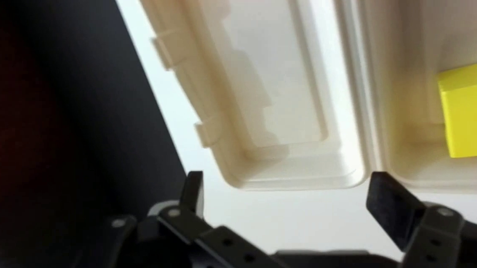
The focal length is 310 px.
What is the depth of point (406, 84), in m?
0.248
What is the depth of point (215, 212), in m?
0.443
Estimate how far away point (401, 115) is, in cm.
26.0
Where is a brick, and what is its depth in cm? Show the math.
Pixel: (469, 113)
Edges: (464, 65), (473, 156)
Size in pixels = √((473 − 464)² + (156 − 65)²) = 91 px
Actual size ≈ 6.5 cm
Depth = focal length × actual size / size in pixels = 310 × 6.5 / 91 = 22.1 cm
